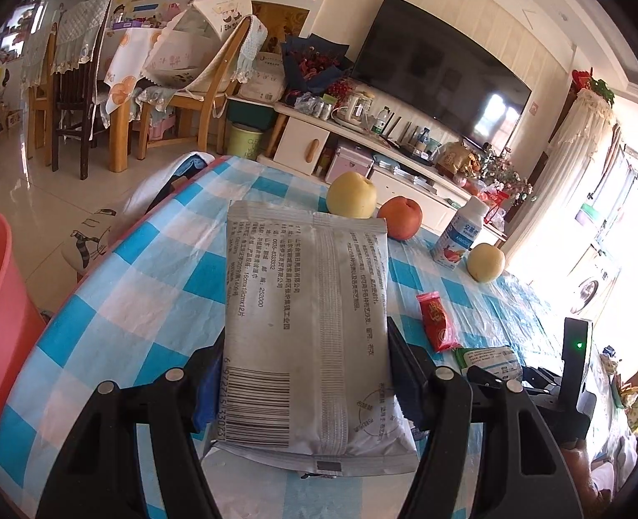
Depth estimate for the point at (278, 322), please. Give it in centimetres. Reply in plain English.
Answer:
The camera is separated from the point at (278, 322) by 9.7 cm.
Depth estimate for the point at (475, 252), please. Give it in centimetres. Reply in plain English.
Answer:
The camera is separated from the point at (475, 252) by 43.5 cm.
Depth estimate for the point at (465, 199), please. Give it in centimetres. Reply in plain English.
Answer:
The camera is separated from the point at (465, 199) by 144.7 cm.
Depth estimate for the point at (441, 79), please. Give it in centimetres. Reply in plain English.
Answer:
The camera is separated from the point at (441, 79) by 120.4 cm.
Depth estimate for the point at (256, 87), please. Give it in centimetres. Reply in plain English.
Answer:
The camera is separated from the point at (256, 87) by 124.8 cm.
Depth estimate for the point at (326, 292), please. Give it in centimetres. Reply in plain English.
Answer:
The camera is separated from the point at (326, 292) by 10.6 cm.
